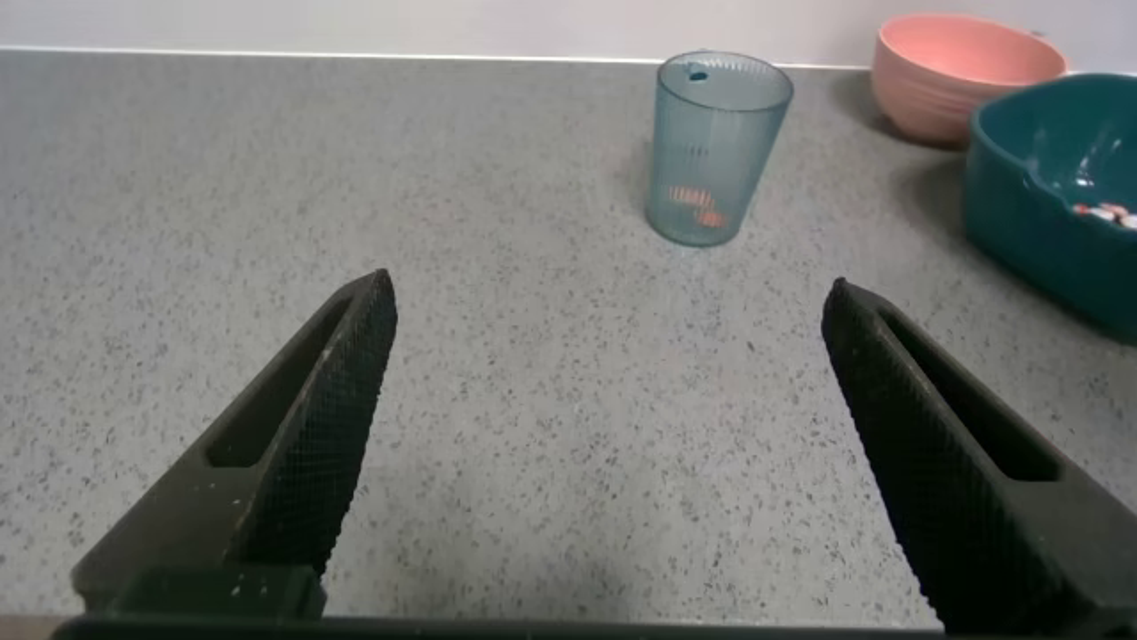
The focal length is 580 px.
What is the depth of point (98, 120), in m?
0.52
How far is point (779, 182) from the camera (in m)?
0.47
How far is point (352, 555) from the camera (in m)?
0.26
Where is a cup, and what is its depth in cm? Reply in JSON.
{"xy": [722, 144], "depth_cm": 34.7}
